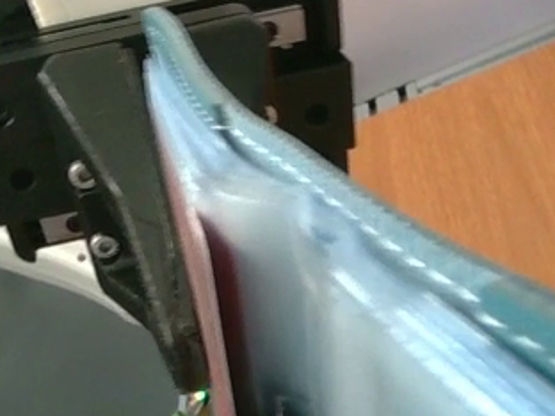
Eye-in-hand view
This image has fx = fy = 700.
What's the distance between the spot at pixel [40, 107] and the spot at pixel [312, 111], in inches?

approx. 2.9 in

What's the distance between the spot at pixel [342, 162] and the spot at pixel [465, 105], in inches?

approx. 16.4 in

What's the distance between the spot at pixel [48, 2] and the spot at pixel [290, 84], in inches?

approx. 2.6 in

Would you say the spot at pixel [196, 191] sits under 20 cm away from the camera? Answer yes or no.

yes

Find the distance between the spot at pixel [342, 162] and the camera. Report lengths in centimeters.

approx. 20.7 cm

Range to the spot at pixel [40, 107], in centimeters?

approx. 16.3 cm

